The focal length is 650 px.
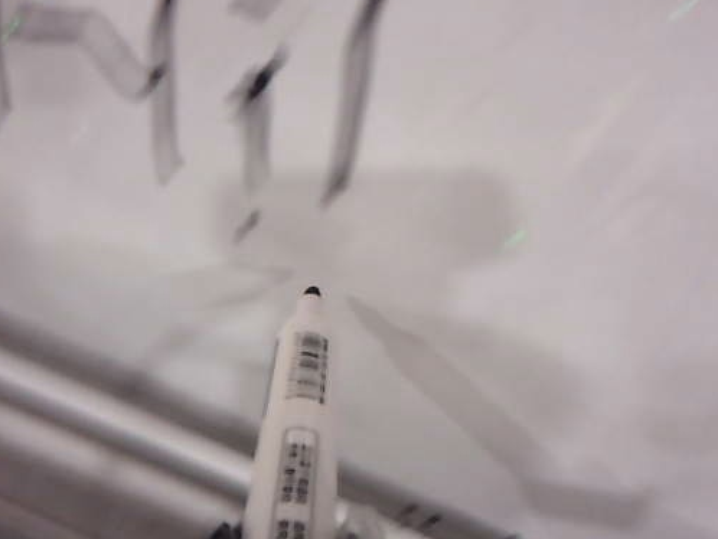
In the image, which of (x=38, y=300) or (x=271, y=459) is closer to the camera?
(x=271, y=459)

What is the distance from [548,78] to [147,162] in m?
0.109

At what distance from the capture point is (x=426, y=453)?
219 mm

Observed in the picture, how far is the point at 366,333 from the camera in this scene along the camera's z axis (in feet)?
0.648

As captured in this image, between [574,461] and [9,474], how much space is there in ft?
0.645

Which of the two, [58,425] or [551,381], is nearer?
[551,381]

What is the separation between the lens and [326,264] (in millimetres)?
188

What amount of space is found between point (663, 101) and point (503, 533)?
0.157m

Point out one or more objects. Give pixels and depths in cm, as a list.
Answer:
- marker (290, 431): 11.8 cm
- whiteboard (591, 170): 15.4 cm

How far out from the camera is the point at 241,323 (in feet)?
0.686

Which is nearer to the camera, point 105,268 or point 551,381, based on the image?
point 551,381

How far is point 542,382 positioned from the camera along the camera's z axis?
190 millimetres

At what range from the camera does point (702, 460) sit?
0.189 meters

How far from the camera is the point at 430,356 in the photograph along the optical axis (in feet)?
0.642

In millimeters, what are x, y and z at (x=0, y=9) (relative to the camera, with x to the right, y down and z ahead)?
(-93, -68, 172)

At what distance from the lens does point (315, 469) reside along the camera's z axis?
0.364 feet

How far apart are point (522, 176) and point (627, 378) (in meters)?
0.066

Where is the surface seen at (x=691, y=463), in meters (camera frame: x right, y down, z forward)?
(0.096, 0.056, 0.191)
